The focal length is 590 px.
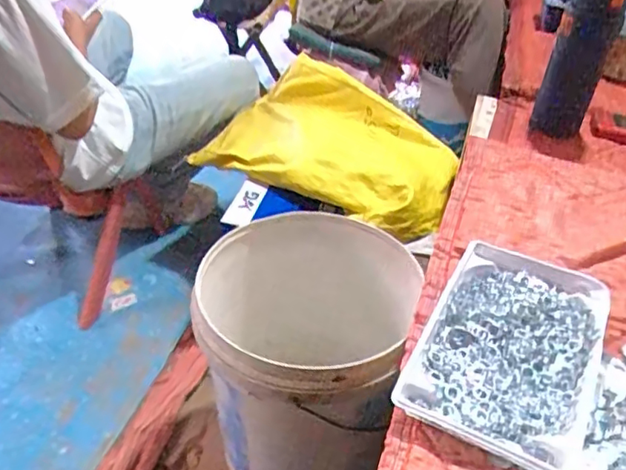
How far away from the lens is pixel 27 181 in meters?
0.913

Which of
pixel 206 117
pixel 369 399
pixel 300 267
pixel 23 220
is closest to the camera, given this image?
pixel 369 399

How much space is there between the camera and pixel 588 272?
2.073 ft

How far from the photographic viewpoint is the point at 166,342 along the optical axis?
108.0 centimetres

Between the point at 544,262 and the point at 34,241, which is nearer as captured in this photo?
the point at 544,262

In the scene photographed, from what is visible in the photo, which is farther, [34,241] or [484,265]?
[34,241]

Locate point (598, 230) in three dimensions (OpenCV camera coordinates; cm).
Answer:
(33.5, -0.6, 68.3)

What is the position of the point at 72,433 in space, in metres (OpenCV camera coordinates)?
(-0.397, 0.327, 0.971)

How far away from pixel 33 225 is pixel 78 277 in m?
0.167

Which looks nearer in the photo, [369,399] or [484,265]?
[484,265]

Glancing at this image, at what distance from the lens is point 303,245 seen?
2.796ft

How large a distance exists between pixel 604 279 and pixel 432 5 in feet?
2.130

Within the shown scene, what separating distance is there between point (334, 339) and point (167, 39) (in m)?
0.975

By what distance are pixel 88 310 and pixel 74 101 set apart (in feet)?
1.568

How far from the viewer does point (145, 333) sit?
108.9 cm

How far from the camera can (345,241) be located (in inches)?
32.91

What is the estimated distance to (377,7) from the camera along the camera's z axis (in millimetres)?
1198

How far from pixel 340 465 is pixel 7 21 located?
0.675m

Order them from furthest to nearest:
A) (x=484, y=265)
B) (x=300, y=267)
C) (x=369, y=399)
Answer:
(x=300, y=267)
(x=369, y=399)
(x=484, y=265)

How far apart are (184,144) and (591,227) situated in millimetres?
654

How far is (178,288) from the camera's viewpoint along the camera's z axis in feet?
3.800

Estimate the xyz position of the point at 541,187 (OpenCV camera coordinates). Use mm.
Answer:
(284, -58, 723)

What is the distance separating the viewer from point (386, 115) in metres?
1.045
